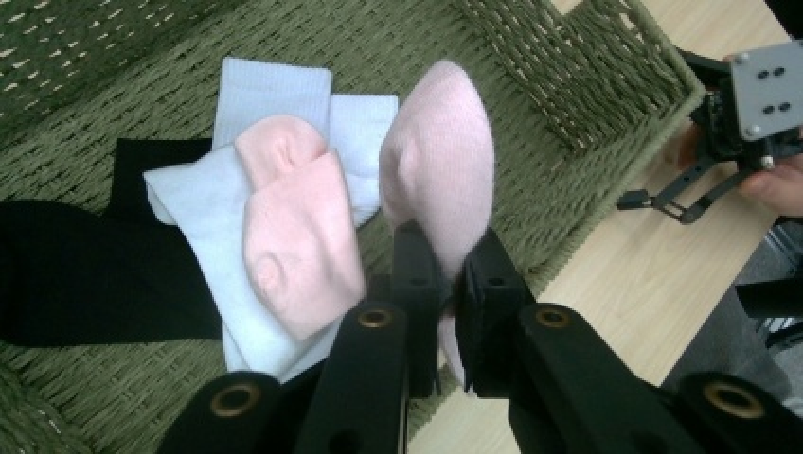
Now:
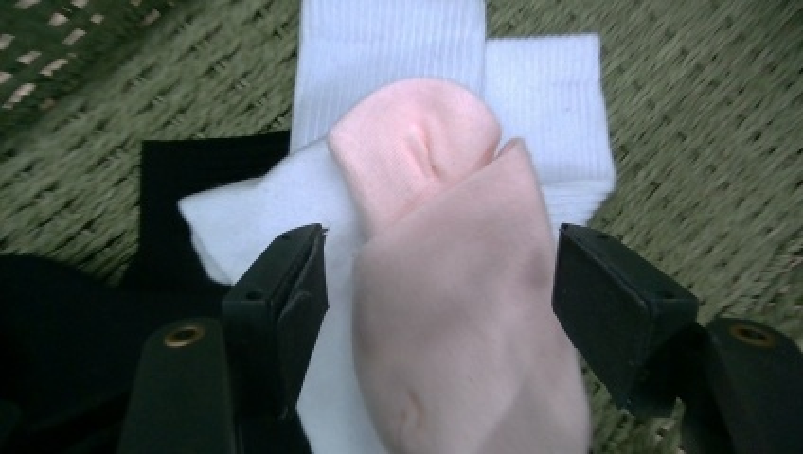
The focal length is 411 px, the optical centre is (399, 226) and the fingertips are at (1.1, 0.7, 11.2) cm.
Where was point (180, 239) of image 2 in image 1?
[140, 197]
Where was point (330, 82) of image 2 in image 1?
[238, 111]
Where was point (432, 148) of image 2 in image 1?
[289, 150]
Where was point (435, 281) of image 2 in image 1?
[286, 213]
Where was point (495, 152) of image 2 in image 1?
[322, 154]
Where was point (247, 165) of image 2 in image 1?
[183, 156]
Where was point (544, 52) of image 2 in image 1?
[366, 103]
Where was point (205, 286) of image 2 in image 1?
[156, 224]
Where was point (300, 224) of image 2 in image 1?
[216, 187]
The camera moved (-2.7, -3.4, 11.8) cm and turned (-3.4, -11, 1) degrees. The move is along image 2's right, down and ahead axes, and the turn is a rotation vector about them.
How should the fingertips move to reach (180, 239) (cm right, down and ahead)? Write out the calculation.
In image 1: (140, 197)
Lens distortion: small
Without the rotation = (140, 197) rotated by (3.4, 11, -1) degrees = (238, 180)
Shift in y = 180 - 239 = -59 px
Pixels from centre = 180 - 226 = -46 px
Depth = (focal length · move down - pixels from centre · move ahead) / shift = (411 · (-3.4) - (-46) · 11.8) / (-59) = (-1397.4 - (-542.8)) / (-59) = -854.6 / (-59) = 14.5 cm
Right of the camera = (x - centre x) · depth / focal length = (180 - 399) · 14.5 / 411 = -7.7 cm
Down from the camera = (y - centre y) · depth / focal length = (239 - 226) · 14.5 / 411 = 0.5 cm
Offset = (right, down, depth) - fingertips = (-7.7, 0.5, 14.5) - (1.1, 0.7, 11.2) = (-8.8, -0.2, 3.3) cm
Between the fingers? no
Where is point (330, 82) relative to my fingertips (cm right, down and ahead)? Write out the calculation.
In image 1: (238, 111)
Lens distortion: small
Without the rotation = (238, 111) rotated by (3.4, 11, -1) degrees = (320, 93)
Shift in y = 93 - 82 = 11 px
Pixels from centre = 93 - 226 = -133 px
Depth = (focal length · move down - pixels from centre · move ahead) / shift = (411 · (-3.4) - (-133) · 11.8) / 11 = (-1397.4 - (-1569.4)) / 11 = 172 / 11 = 15.6 cm
Right of the camera = (x - centre x) · depth / focal length = (330 - 399) · 15.6 / 411 = -2.6 cm
Down from the camera = (y - centre y) · depth / focal length = (82 - 226) · 15.6 / 411 = -5.5 cm
Offset = (right, down, depth) - fingertips = (-2.6, -5.5, 15.6) - (1.1, 0.7, 11.2) = (-3.7, -6.2, 4.4) cm
Between the fingers? no
